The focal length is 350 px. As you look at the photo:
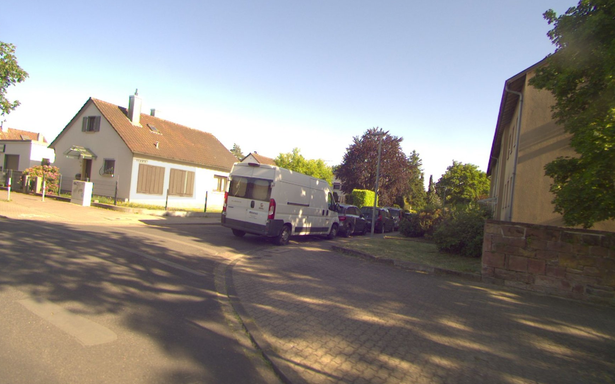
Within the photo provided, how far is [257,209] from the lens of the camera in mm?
10890

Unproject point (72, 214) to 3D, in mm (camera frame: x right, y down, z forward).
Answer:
(-9090, 846, 13292)

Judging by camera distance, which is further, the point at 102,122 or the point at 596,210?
the point at 102,122

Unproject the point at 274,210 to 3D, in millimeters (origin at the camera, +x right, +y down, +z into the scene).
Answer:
(-1019, 545, 10586)

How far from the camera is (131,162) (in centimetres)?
1983

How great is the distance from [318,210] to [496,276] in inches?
265

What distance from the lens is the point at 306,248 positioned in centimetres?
1075

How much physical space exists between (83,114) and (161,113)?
584 cm

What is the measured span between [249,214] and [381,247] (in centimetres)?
432

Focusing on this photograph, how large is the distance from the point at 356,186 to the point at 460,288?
43154 mm

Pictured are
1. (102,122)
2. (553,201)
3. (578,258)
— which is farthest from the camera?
(102,122)

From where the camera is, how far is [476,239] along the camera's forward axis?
10195 mm

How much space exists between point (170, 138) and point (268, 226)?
54.9 ft

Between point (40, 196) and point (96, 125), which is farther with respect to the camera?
point (96, 125)

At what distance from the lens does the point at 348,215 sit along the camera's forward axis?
17.0 meters

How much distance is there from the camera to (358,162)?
49789 millimetres

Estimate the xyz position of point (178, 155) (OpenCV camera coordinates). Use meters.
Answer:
(-8.37, -2.26, 22.52)

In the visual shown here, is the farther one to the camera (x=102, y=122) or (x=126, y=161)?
(x=102, y=122)

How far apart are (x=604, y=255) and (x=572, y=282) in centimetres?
77

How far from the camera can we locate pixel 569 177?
1125 cm

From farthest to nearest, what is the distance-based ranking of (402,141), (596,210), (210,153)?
(402,141) > (210,153) > (596,210)

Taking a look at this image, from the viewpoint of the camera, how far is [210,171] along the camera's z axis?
82.3ft

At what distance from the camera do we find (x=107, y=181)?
814 inches
